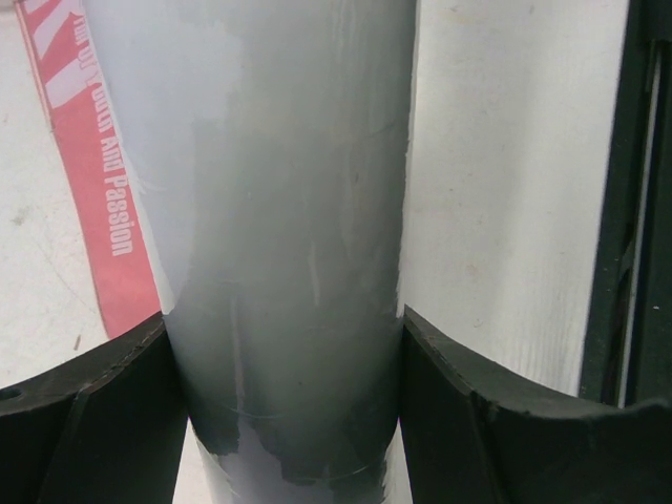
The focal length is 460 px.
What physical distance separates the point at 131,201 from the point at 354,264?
1.003 feet

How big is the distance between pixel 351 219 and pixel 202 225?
2.6 cm

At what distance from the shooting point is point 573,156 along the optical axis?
0.29 m

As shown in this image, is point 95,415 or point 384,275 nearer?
point 95,415

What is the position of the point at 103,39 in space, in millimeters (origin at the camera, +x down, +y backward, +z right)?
(-34, -70, -37)

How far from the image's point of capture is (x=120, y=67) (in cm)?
7.0

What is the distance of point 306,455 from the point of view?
0.10 m

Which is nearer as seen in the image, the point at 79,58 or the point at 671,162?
the point at 671,162

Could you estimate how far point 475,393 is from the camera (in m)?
0.08

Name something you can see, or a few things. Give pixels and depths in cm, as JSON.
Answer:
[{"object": "tube", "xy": [287, 209], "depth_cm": 7.7}]

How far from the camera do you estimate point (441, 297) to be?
29.2 cm

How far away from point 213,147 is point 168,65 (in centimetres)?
1.3

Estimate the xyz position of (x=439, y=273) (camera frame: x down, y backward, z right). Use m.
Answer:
(0.014, -0.295, 0.066)

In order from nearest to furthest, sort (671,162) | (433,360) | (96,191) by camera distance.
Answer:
1. (433,360)
2. (671,162)
3. (96,191)

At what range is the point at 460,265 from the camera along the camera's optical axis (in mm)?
293

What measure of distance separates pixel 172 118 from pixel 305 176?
2.3 cm

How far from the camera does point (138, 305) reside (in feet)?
1.04

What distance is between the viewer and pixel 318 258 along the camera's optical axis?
8.3 cm
